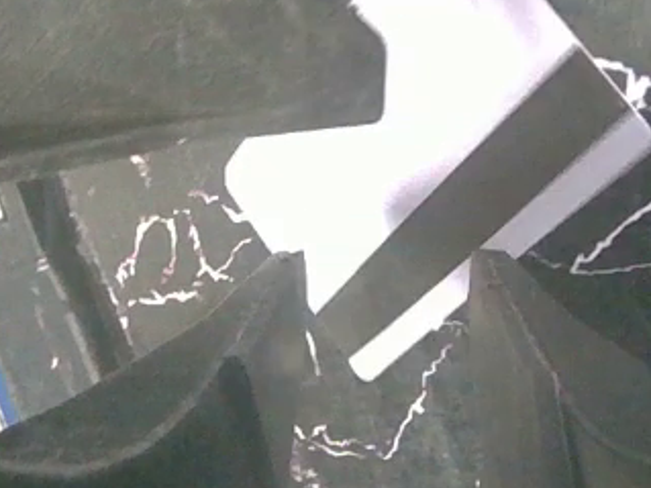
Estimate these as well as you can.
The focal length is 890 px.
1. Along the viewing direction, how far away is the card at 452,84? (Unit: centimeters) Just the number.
14.5
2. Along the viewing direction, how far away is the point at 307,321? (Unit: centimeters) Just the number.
18.2
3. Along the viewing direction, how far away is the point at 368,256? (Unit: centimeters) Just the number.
17.3
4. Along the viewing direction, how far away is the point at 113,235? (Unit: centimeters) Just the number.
23.7
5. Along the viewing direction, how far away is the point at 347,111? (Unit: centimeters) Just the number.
11.3
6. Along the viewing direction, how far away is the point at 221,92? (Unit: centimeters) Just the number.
10.7
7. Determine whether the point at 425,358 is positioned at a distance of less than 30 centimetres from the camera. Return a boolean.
true
